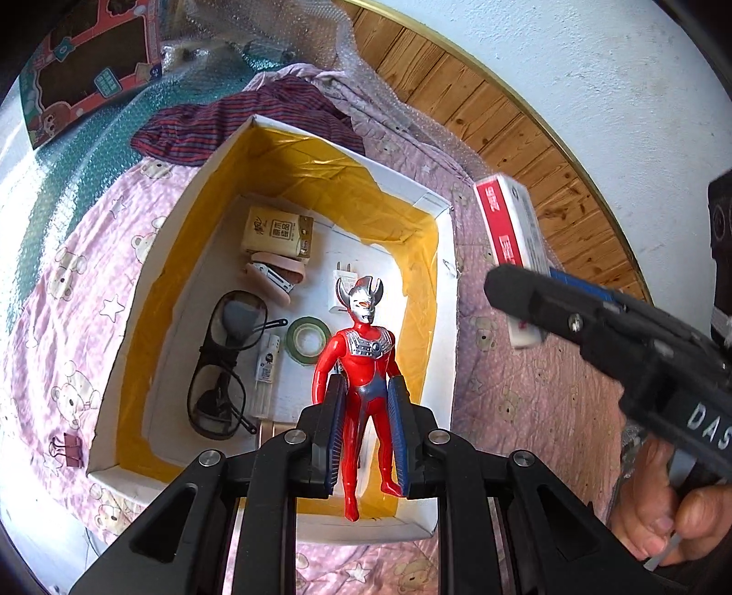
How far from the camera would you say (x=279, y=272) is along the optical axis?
280 millimetres

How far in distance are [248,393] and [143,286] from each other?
0.14 m

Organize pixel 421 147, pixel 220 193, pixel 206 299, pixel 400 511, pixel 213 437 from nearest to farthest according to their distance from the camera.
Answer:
pixel 400 511, pixel 213 437, pixel 220 193, pixel 206 299, pixel 421 147

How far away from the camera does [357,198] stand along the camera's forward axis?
29.2 cm

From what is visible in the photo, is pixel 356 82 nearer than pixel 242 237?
No

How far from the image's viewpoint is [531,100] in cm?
35.5

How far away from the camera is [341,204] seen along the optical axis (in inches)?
11.96

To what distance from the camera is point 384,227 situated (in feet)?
1.08

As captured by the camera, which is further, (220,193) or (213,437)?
(220,193)

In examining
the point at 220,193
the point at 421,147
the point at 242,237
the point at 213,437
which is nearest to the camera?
the point at 213,437

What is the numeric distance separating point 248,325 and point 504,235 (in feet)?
0.78

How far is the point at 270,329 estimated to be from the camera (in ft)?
0.89

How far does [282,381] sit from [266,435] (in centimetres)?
7.3

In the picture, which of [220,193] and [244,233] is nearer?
[220,193]

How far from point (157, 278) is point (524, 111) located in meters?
0.62

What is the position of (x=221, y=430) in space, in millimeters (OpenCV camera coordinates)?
(-131, 110, 214)

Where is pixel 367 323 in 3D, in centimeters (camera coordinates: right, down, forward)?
(0.1, 0.6, 12.3)

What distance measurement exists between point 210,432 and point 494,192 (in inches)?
10.59

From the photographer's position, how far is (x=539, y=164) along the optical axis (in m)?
0.45

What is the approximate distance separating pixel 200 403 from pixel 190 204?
0.17m

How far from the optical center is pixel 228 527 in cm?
5.2

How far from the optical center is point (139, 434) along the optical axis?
162 millimetres

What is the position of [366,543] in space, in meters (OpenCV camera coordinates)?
(0.001, 0.142, 0.128)
